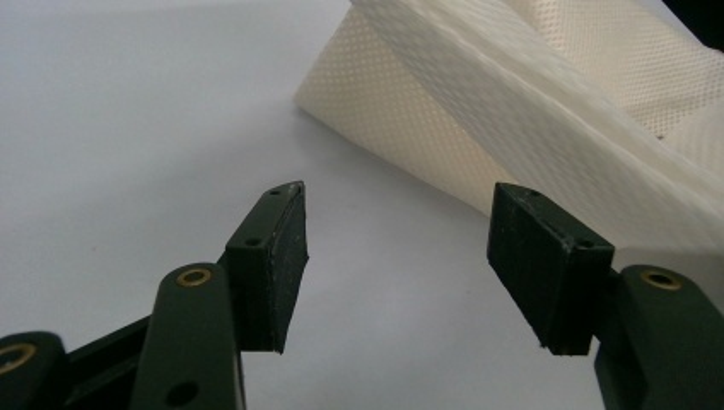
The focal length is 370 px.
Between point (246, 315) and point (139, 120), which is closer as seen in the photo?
point (246, 315)

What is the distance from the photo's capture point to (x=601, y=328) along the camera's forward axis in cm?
7.3

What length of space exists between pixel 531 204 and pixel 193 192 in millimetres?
160

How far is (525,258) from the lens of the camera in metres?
0.088

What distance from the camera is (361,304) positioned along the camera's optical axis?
190mm

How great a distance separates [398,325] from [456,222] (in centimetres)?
7.4

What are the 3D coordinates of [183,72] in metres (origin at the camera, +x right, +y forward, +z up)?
(-0.103, 0.213, 0.077)

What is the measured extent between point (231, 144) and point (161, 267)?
7.4 centimetres

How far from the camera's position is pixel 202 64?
0.219 m

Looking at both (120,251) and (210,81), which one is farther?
(210,81)

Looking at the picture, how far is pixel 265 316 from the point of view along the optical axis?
0.251 feet

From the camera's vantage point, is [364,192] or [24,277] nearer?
[24,277]

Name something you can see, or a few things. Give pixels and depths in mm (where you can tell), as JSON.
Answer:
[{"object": "cloth", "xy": [528, 103]}, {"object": "bare worktop", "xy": [128, 110], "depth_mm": 194}]

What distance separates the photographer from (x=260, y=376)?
0.164 m

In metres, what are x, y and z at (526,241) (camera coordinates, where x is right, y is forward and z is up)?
(0.039, 0.088, -0.009)

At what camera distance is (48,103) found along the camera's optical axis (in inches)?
7.20

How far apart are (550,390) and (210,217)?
20.4 cm

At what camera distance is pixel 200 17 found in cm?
23.3
